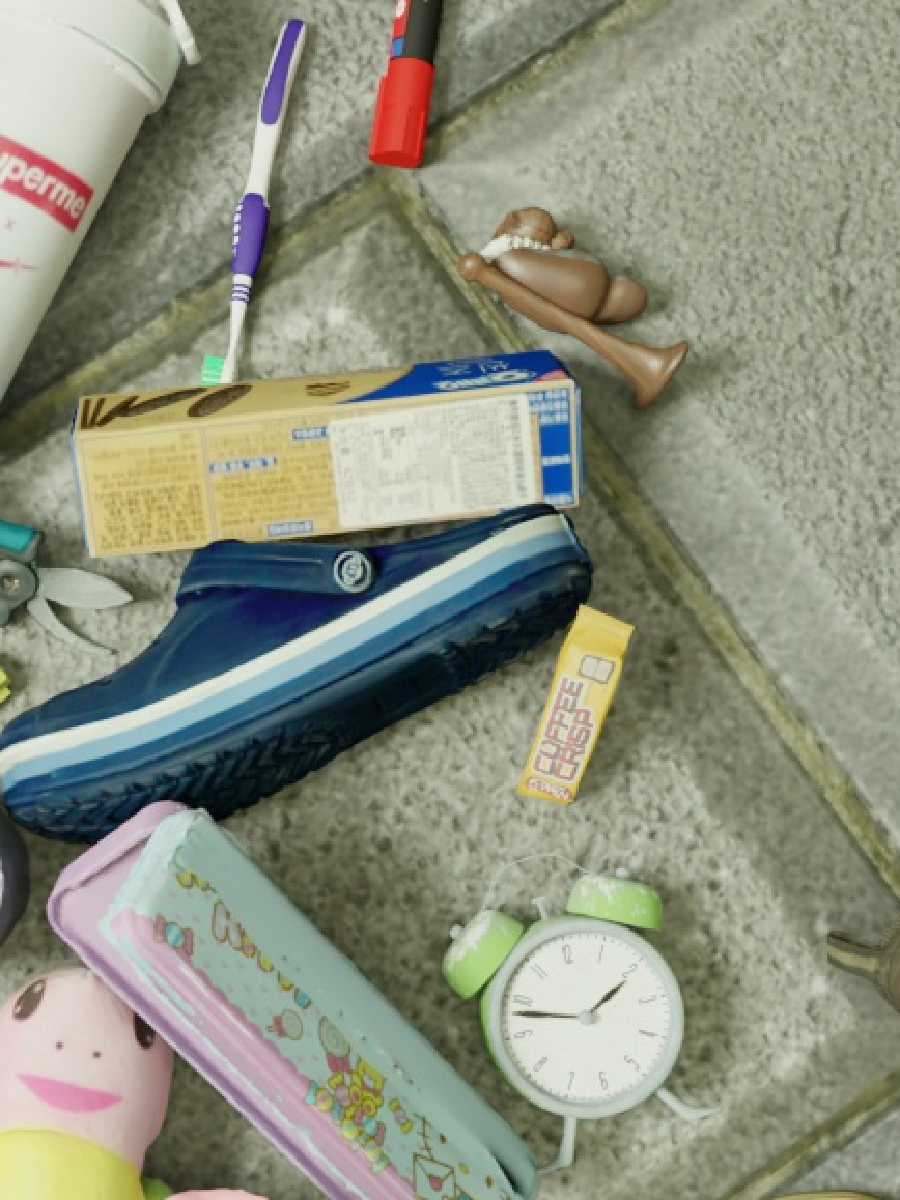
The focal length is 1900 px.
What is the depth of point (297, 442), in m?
0.762
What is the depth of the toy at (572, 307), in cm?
81.0
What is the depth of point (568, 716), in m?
0.768
